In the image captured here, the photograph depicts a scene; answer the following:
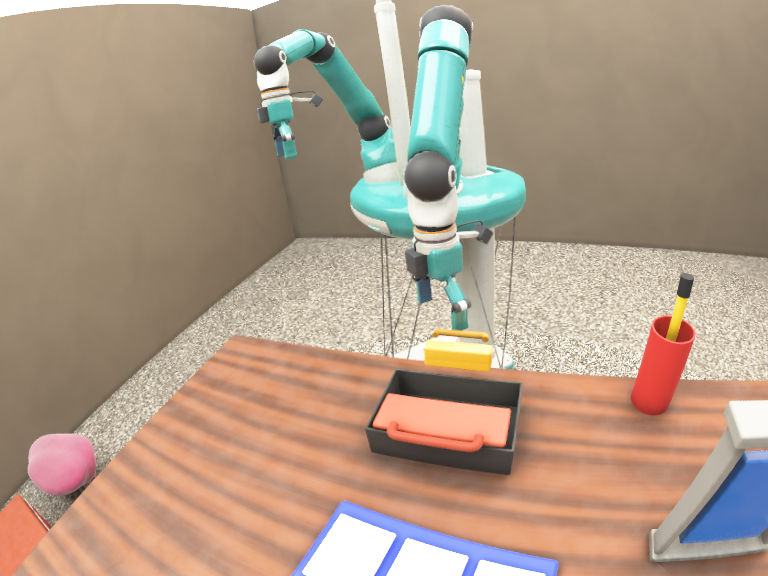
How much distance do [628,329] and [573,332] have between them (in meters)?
0.32

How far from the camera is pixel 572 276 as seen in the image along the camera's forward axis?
2.37 m

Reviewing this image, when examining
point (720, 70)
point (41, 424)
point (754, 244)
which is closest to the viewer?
point (41, 424)

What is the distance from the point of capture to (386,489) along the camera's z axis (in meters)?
0.47

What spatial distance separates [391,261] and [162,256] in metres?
1.63

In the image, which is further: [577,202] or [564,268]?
[577,202]

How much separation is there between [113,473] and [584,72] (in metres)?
3.05

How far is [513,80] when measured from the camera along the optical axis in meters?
2.37

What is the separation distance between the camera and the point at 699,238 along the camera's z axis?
92.73 inches

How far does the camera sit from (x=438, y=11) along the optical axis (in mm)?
524

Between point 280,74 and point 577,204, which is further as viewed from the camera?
point 577,204

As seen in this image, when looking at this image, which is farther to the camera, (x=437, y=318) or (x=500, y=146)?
(x=500, y=146)

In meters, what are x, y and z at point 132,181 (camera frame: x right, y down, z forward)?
(-1.501, -0.636, 1.951)

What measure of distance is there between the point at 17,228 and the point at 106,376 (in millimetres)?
984

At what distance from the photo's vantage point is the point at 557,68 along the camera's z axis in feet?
7.27

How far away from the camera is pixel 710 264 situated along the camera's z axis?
221.5 cm

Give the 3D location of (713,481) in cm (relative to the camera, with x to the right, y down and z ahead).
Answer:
(28.7, 16.8, 22.6)

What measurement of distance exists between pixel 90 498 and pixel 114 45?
7.834 ft

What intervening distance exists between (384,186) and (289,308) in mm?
1564

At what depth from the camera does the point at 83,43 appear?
55.88 inches

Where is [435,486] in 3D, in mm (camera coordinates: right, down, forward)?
(68, 260, 467)

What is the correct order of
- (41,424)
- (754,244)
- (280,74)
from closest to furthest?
(280,74)
(41,424)
(754,244)

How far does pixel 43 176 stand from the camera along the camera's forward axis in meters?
1.40
